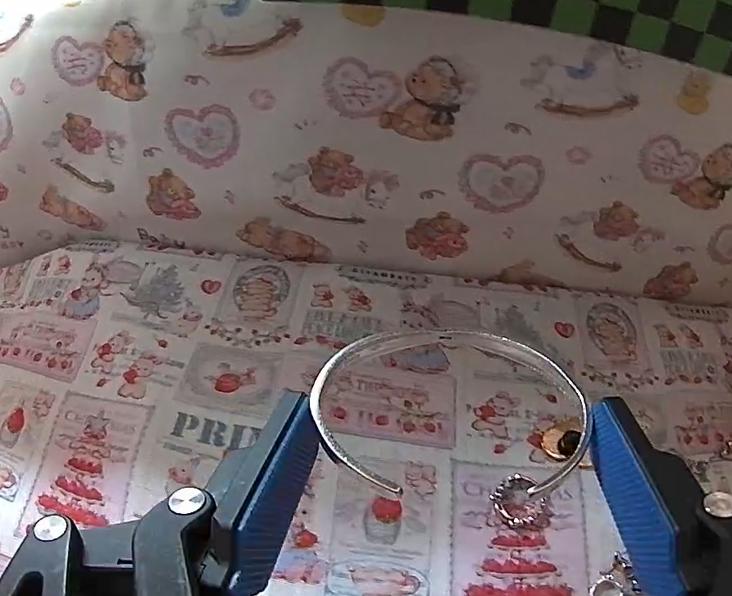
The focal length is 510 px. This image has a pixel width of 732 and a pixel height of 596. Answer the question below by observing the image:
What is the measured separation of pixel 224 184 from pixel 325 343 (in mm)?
85

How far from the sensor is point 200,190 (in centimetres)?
22.6

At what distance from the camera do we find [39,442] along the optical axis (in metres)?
0.18

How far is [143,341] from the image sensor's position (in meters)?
0.22

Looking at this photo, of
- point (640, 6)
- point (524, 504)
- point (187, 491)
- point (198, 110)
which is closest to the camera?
point (187, 491)

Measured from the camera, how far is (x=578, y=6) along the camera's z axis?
124 mm

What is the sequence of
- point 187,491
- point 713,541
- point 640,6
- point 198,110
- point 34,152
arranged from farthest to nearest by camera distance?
point 34,152 → point 198,110 → point 640,6 → point 187,491 → point 713,541

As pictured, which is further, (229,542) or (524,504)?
(524,504)

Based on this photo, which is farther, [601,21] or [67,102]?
[67,102]

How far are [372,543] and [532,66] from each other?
0.18 metres

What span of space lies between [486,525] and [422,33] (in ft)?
0.59

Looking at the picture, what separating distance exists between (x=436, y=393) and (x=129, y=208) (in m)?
0.18

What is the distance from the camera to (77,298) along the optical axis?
0.24 m

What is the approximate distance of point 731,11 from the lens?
0.11 metres

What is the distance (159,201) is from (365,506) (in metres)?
0.17

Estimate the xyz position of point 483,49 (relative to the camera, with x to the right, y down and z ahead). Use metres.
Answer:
(0.039, -0.088, 0.161)

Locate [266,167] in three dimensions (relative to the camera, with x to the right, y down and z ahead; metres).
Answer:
(-0.044, -0.056, 0.212)

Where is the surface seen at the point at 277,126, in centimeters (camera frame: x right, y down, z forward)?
(-3.8, -6.9, 19.6)

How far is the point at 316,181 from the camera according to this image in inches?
8.46

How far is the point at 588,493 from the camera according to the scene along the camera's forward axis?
17.5cm

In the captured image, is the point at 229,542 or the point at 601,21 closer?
the point at 229,542

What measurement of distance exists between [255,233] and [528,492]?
0.559 ft

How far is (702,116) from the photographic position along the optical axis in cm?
16.1
